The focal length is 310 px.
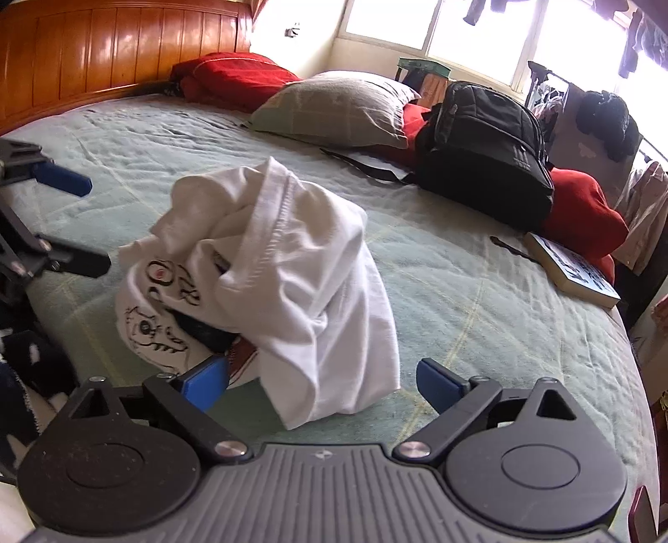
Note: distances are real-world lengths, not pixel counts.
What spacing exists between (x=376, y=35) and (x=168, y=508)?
294.6 cm

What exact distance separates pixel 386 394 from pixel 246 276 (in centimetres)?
13.4

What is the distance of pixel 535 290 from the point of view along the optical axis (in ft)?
1.425

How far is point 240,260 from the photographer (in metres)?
0.169

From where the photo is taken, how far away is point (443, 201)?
629 millimetres

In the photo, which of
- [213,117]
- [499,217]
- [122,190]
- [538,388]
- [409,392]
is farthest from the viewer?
[213,117]

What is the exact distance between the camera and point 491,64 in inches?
66.44

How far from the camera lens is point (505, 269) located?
1.494ft

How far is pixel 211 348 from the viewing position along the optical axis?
0.174 m

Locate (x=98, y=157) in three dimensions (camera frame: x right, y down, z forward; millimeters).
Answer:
(-435, -249, 441)

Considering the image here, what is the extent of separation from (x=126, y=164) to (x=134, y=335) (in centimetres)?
44.2

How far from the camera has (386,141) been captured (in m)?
0.690

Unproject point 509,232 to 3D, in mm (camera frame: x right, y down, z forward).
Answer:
(416, -122, 606)

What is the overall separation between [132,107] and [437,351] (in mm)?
1191

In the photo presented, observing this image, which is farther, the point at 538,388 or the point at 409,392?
the point at 409,392

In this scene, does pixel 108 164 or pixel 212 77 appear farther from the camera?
pixel 212 77

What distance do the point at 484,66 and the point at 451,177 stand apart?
210.3cm

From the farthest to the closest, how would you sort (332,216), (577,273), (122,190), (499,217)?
1. (499,217)
2. (577,273)
3. (122,190)
4. (332,216)

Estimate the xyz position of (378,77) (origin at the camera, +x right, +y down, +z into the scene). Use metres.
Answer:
(0.195, -0.769, 0.945)

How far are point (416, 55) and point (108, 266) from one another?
268.7 cm

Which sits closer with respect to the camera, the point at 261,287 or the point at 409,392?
the point at 261,287

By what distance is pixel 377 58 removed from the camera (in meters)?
2.051

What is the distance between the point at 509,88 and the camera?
1.688 m
